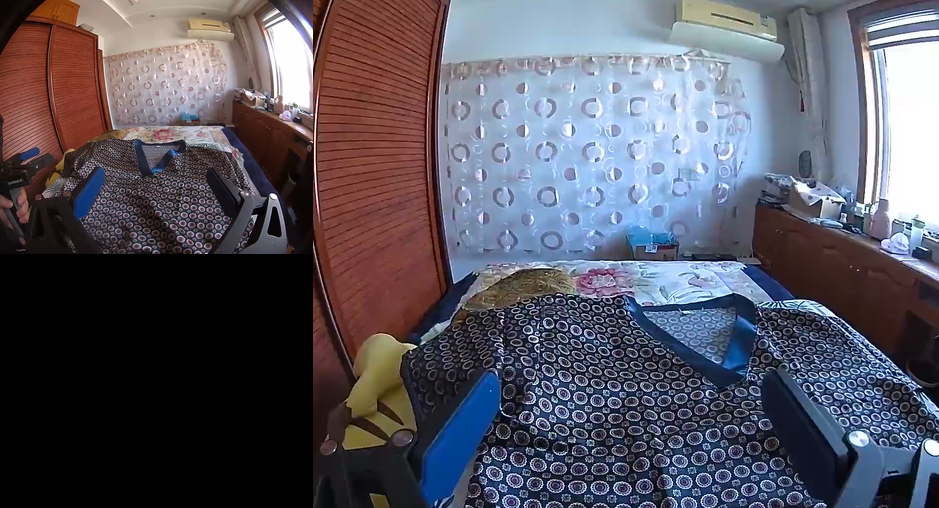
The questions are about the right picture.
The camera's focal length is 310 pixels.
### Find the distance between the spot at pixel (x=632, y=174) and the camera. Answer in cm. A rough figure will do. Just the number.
214

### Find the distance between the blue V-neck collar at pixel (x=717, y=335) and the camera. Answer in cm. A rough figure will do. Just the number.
46

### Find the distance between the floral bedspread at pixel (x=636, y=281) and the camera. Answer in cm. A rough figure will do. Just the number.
137

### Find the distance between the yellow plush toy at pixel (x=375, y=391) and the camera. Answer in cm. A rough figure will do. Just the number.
36

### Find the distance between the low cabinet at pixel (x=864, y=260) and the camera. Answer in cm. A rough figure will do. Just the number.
126

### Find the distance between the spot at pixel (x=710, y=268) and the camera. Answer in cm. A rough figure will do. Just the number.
156

